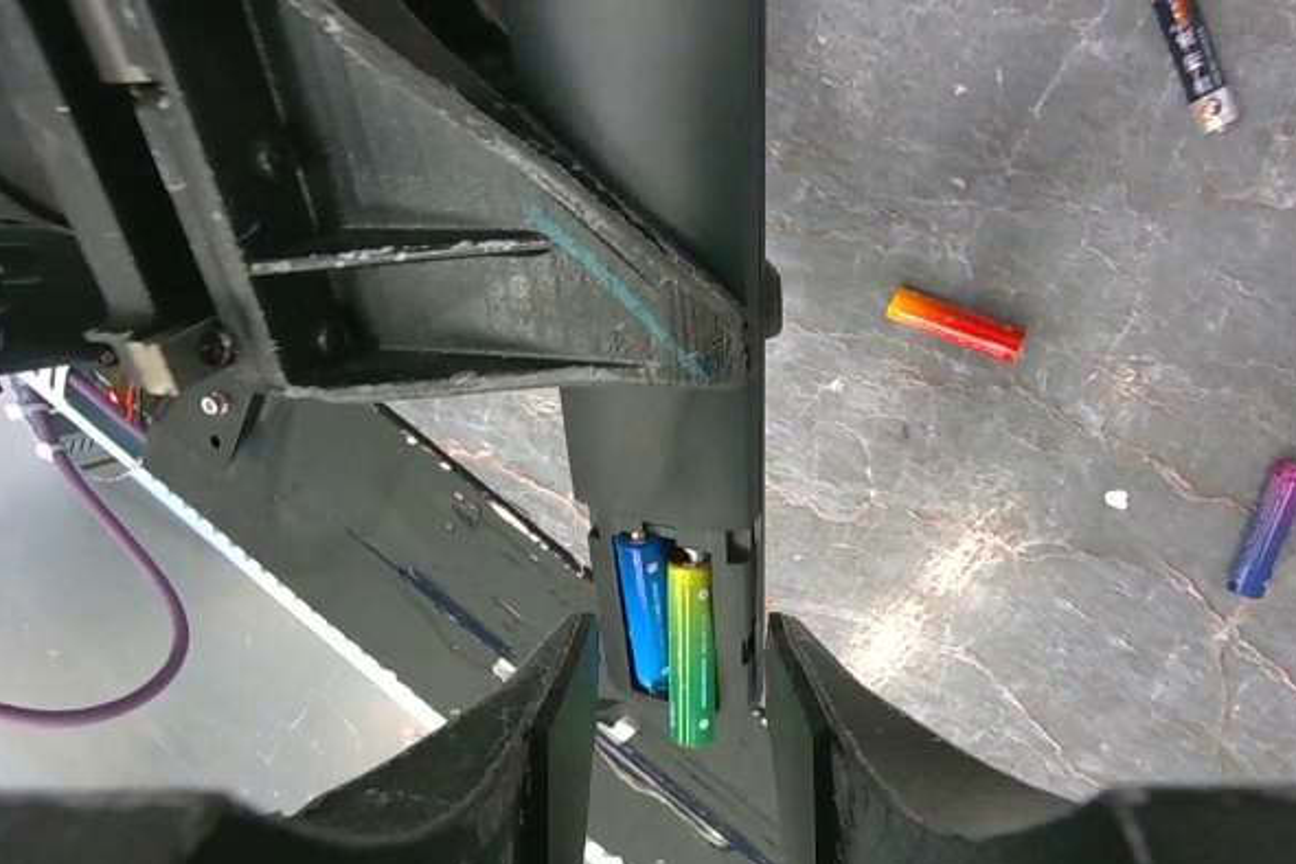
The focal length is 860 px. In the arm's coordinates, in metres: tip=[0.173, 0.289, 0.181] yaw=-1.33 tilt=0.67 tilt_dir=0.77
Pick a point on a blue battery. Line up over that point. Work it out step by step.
Blue battery: at (639, 608)
Spot straight below the gripper: (728, 577)
Offset right in the image ≈ -0.020 m
Offset up in the image ≈ -0.010 m
Image right, in the arm's axes = (cos(yaw), sin(yaw)) = (cos(-1.33), sin(-1.33)) = (0.238, -0.971)
Image up, in the arm's axes = (-sin(yaw), cos(yaw)) = (0.971, 0.238)
Move = offset right × image right + offset up × image up = -0.020 × (0.238, -0.971) + (-0.010) × (0.971, 0.238) = (-0.014, 0.017) m
Goal = tip + move = (0.173, 0.289) + (-0.014, 0.017) = (0.159, 0.306) m
Distance to move = √((-0.014)² + 0.017²) = 0.022 m
Lined up before the move (within 0.02 m)? 0.022 ≥ 0.02, so no
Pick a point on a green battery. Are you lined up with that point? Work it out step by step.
Green battery: at (691, 648)
Spot straight below the gripper: (728, 577)
Offset right in the image ≈ -0.008 m
Offset up in the image ≈ -0.017 m
Image right, in the arm's axes = (cos(yaw), sin(yaw)) = (cos(-1.33), sin(-1.33)) = (0.238, -0.971)
Image up, in the arm's axes = (-sin(yaw), cos(yaw)) = (0.971, 0.238)
Move = offset right × image right + offset up × image up = -0.008 × (0.238, -0.971) + (-0.017) × (0.971, 0.238) = (-0.018, 0.004) m
Goal = tip + move = (0.173, 0.289) + (-0.018, 0.004) = (0.155, 0.293) m
Distance to move = √((-0.018)² + 0.004²) = 0.018 m
Lined up (within 0.02 m)? 0.018 < 0.02, so yes
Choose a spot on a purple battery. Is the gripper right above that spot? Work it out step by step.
Purple battery: at (1268, 527)
Spot straight below the gripper: (728, 577)
Offset right in the image ≈ 0.126 m
Offset up in the image ≈ -0.016 m, ignoring height (the point only appears above the landing spot because of the viewpoint)
Image right, in the arm's axes = (cos(yaw), sin(yaw)) = (cos(-1.33), sin(-1.33)) = (0.238, -0.971)
Image up, in the arm's axes = (-sin(yaw), cos(yaw)) = (0.971, 0.238)
Move = offset right × image right + offset up × image up = 0.126 × (0.238, -0.971) + (-0.016) × (0.971, 0.238) = (0.014, -0.126) m
Goal = tip + move = (0.173, 0.289) + (0.014, -0.126) = (0.187, 0.163) m
Distance to move = √(0.014² + (-0.126)²) = 0.127 m
Lined up (within 0.02 m)? 0.127 ≥ 0.02, so no
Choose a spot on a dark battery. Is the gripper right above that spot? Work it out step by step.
Dark battery: at (1191, 55)
Spot straight below the gripper: (728, 577)
Offset right in the image ≈ 0.084 m
Offset up in the image ≈ 0.112 m
Image right, in the arm's axes = (cos(yaw), sin(yaw)) = (cos(-1.33), sin(-1.33)) = (0.238, -0.971)
Image up, in the arm's axes = (-sin(yaw), cos(yaw)) = (0.971, 0.238)
Move = offset right × image right + offset up × image up = 0.084 × (0.238, -0.971) + 0.112 × (0.971, 0.238) = (0.129, -0.055) m
Goal = tip + move = (0.173, 0.289) + (0.129, -0.055) = (0.302, 0.234) m
Distance to move = √(0.129² + (-0.055)²) = 0.140 m
Lined up (within 0.02 m)? 0.140 ≥ 0.02, so no
